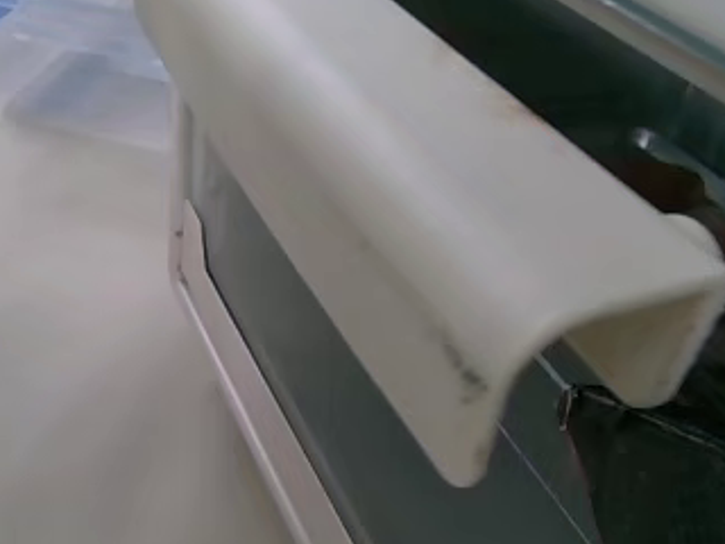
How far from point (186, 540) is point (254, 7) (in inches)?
6.33

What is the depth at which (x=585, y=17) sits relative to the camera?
111 millimetres

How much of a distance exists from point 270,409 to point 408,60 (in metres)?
0.134

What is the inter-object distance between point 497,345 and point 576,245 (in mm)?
13

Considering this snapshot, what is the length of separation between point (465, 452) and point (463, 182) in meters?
0.026

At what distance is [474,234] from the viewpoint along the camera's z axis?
8.5cm

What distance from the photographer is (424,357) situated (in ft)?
0.290

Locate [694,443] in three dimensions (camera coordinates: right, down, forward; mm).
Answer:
(28, 15, 80)

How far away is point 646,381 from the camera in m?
0.090

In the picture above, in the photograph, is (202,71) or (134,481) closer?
(202,71)

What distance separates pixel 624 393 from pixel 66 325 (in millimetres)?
246

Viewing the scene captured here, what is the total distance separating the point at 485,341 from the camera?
3.11 inches

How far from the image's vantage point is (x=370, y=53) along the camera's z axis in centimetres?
11.1

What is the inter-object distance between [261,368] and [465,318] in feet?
0.505

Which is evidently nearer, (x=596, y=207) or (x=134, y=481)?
(x=596, y=207)

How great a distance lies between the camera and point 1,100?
434 mm

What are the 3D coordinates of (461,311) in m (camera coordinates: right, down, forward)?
(0.009, 0.004, 0.082)

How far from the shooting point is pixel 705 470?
0.256 feet

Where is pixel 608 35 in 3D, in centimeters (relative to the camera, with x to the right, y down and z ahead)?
(2.8, -2.7, 11.0)

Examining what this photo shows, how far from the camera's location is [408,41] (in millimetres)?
115

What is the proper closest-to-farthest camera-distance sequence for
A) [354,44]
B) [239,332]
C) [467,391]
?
[467,391], [354,44], [239,332]

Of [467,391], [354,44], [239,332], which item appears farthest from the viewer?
[239,332]
